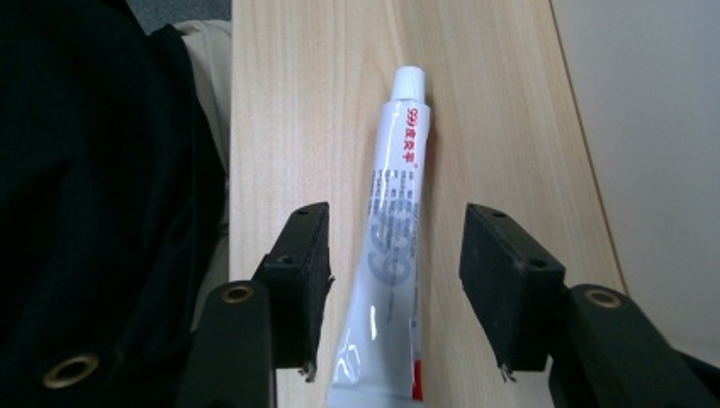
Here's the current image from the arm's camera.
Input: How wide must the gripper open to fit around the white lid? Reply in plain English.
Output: For the white lid, the width is 12 mm.
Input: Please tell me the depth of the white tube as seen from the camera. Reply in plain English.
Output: The distance from the camera to the white tube is 135 mm.
